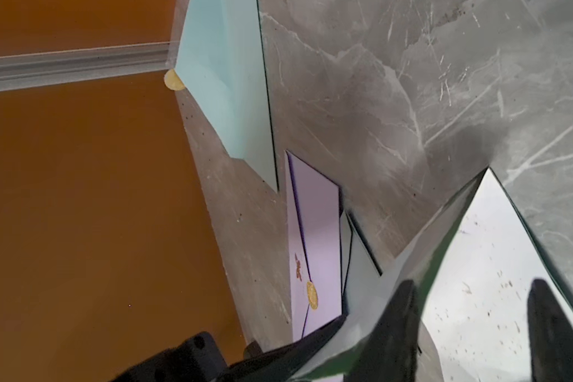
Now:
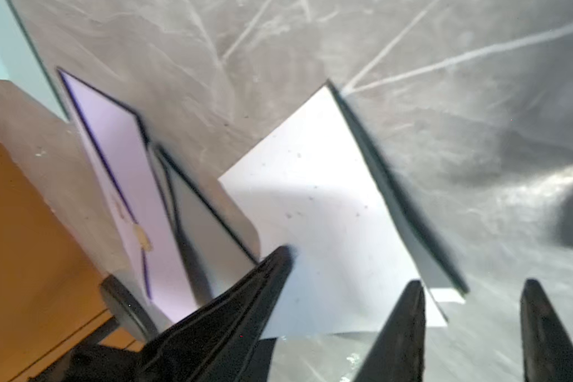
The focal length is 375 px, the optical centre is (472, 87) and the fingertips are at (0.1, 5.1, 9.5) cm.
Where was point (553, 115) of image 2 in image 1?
out of view
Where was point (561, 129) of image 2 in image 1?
out of view
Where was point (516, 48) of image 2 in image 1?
out of view
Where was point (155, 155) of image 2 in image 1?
[346, 221]
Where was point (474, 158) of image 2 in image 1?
out of view
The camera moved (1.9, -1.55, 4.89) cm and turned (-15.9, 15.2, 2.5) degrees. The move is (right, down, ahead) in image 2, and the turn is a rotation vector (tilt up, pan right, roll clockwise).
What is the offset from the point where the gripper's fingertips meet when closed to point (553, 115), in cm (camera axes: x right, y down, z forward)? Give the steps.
Same point in image 1: out of view, so can't triangulate
Estimated depth ≈ 9.0 cm
Right of the camera = (x - centre x) · depth / focal length = (553 - 472) · 9.0 / 375 = 1.9 cm
Down from the camera = (y - centre y) · depth / focal length = (115 - 87) · 9.0 / 375 = 0.7 cm
From the fingertips = (right, down, depth) - fingertips = (1.9, 0.7, 9.0) - (0.1, 5.1, 9.5) = (1.8, -4.4, -0.5) cm
Between the fingers? no
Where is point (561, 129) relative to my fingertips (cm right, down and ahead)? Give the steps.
Same point in image 1: out of view, so can't triangulate
Estimated depth ≈ 9.0 cm
Right of the camera = (x - centre x) · depth / focal length = (561 - 472) · 9.0 / 375 = 2.1 cm
Down from the camera = (y - centre y) · depth / focal length = (129 - 87) · 9.0 / 375 = 1.0 cm
From the fingertips = (right, down, depth) - fingertips = (2.1, 1.0, 9.0) - (0.1, 5.1, 9.5) = (2.0, -4.1, -0.5) cm
Between the fingers? no
